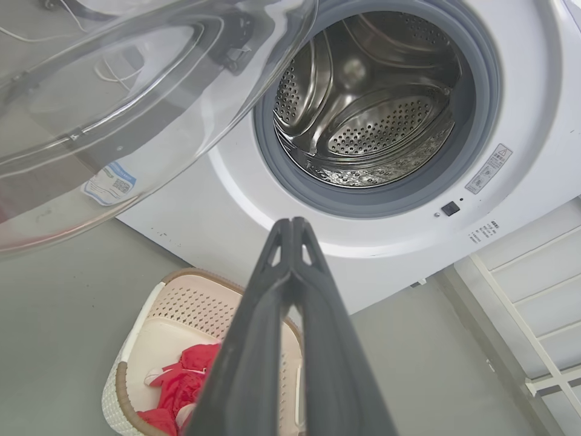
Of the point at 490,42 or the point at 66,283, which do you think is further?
the point at 66,283

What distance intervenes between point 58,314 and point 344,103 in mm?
752

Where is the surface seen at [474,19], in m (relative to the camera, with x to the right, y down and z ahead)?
(0.222, -0.240, 0.337)

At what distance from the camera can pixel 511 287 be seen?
1.64m

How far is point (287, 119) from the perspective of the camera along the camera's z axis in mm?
825

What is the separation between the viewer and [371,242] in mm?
560

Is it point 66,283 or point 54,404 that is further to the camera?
point 66,283

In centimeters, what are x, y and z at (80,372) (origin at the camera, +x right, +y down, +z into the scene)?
(-31.3, 23.1, 44.6)

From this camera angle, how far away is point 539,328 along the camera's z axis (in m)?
1.55

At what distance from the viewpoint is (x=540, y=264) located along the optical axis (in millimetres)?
1540

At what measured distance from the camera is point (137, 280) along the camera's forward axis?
58.2 cm

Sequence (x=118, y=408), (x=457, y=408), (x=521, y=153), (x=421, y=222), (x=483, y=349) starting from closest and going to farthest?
(x=118, y=408)
(x=521, y=153)
(x=421, y=222)
(x=457, y=408)
(x=483, y=349)

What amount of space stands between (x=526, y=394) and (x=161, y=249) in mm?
1970

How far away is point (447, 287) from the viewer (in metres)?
1.70

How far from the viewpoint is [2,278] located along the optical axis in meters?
0.45

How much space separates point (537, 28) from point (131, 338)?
614mm

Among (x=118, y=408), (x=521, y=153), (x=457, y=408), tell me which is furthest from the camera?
(x=457, y=408)

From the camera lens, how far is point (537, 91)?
1.207 ft

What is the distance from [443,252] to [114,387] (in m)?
0.53

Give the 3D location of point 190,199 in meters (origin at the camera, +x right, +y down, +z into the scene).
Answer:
(-0.179, -0.034, 0.538)

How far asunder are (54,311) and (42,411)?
140mm

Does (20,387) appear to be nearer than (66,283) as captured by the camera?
Yes

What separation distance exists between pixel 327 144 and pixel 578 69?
0.58 meters
